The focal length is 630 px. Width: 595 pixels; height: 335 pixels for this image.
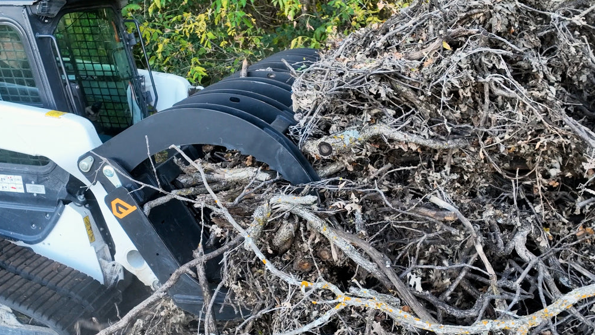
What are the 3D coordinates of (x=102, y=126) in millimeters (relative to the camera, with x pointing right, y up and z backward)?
(-1210, 257, -3857)

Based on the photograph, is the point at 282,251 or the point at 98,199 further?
the point at 98,199

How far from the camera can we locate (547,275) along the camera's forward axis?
2.52 meters

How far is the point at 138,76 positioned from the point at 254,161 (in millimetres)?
1637

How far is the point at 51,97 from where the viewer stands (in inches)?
129

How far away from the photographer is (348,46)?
10.1ft

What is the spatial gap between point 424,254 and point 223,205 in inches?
34.2

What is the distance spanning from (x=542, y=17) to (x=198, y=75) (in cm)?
391

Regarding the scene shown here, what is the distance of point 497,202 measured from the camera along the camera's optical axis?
2.73 m

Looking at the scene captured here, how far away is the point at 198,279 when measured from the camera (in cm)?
305

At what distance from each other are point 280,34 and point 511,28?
4455 mm

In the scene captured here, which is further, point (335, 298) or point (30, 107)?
point (30, 107)

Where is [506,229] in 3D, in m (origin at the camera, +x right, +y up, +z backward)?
(0.87, -0.26, -2.69)

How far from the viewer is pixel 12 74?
337 centimetres

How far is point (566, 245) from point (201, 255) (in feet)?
5.07

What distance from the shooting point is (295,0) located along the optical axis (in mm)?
6223

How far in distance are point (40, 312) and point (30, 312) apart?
0.18ft

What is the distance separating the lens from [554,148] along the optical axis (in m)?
2.58

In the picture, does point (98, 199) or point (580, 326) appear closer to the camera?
point (580, 326)

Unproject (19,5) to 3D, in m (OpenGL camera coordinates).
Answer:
(-1.42, 0.83, -3.15)

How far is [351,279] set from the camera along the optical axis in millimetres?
2703
